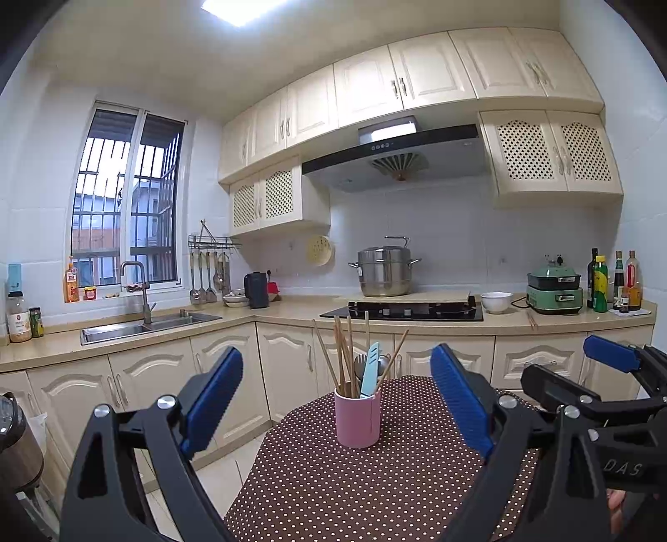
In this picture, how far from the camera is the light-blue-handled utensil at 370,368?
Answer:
Approximately 44.4 centimeters.
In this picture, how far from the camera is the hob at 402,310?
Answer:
Approximately 109.0 centimeters.
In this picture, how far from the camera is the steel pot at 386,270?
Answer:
Approximately 121.8 centimeters.
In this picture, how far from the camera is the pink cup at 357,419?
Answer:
Approximately 38.4 centimeters.
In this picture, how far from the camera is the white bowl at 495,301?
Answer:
Approximately 92.5 centimeters.
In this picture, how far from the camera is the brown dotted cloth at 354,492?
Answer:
Approximately 27.4 centimeters.
